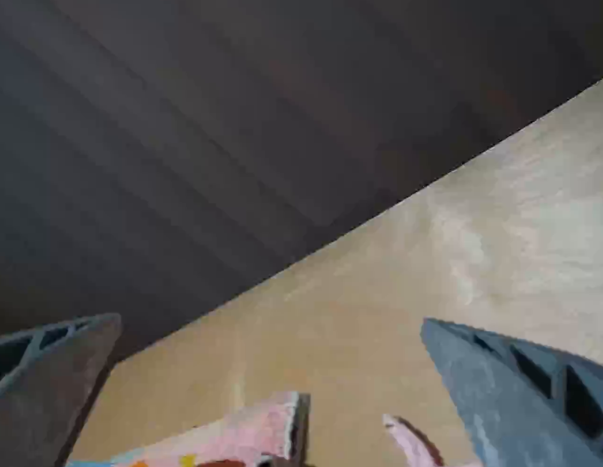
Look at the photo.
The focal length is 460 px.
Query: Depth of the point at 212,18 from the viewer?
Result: About 852 millimeters.
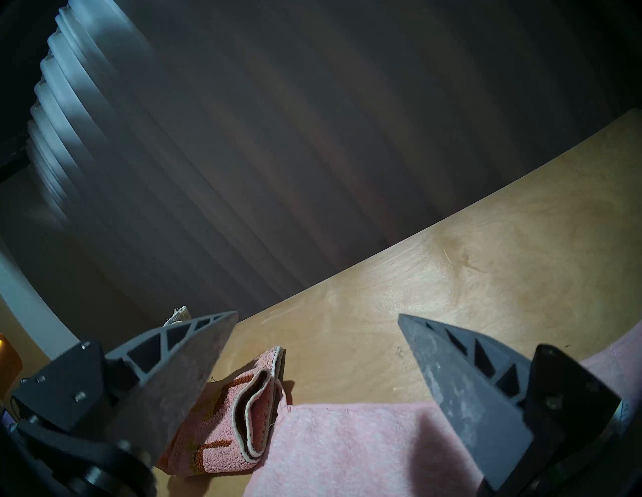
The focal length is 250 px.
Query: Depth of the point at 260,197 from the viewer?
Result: About 1006 millimeters.
